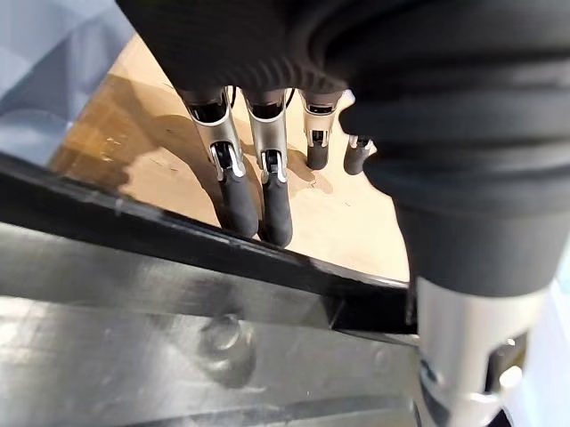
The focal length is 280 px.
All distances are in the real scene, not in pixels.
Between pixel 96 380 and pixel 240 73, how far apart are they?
0.377 ft

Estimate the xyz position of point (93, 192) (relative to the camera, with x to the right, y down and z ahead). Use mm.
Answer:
(-60, -11, 84)

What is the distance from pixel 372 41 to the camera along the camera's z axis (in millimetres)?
52

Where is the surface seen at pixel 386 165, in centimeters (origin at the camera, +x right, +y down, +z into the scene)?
(2.1, -1.4, 6.2)

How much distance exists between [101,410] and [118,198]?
74 millimetres

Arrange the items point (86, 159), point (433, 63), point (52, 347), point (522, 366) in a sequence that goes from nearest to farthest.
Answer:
point (433, 63), point (522, 366), point (52, 347), point (86, 159)

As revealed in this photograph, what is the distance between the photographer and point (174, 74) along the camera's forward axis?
0.093m

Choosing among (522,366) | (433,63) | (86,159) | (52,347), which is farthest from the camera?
(86,159)

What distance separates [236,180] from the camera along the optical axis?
14.3cm

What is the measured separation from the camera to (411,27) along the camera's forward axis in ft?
0.152

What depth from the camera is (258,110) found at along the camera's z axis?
4.97 inches

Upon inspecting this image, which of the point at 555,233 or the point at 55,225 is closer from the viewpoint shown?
the point at 555,233

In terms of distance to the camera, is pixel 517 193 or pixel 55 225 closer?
pixel 517 193

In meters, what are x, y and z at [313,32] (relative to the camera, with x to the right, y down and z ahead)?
(0.005, -0.043, 0.060)

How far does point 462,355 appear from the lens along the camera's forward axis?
67 mm

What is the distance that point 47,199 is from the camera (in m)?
0.083

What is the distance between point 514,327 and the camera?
61 millimetres

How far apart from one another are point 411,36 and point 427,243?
40mm

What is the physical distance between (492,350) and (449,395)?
20mm

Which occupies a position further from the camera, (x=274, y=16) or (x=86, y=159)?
(x=86, y=159)

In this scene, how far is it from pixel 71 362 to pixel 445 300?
120mm

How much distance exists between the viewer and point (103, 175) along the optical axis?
5.39 inches
